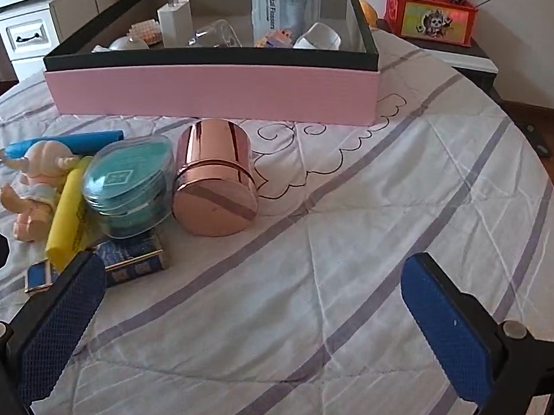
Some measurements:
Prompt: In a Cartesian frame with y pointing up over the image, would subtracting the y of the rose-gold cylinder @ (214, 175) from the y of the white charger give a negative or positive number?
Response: Positive.

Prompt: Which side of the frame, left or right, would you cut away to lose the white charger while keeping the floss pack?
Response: Left.

